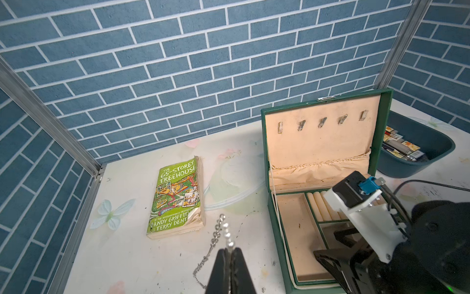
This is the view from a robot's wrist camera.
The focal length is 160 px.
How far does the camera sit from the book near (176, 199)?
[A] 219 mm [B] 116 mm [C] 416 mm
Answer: C
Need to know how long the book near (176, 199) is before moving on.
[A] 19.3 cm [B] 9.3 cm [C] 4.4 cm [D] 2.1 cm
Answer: A
